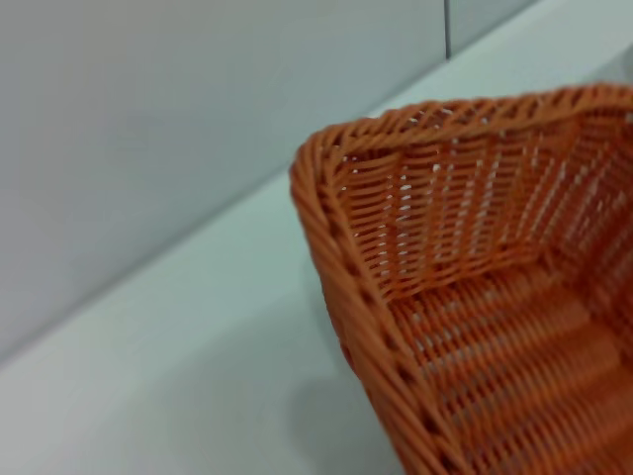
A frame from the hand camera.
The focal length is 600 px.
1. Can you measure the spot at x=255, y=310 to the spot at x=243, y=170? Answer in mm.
108
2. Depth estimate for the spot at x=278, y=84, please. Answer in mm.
398
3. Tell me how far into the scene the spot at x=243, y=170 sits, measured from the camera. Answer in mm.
426
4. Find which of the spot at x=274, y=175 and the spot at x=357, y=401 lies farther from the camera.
spot at x=274, y=175
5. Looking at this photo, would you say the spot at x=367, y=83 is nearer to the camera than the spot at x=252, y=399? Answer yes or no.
No
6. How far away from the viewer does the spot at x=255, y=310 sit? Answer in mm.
370
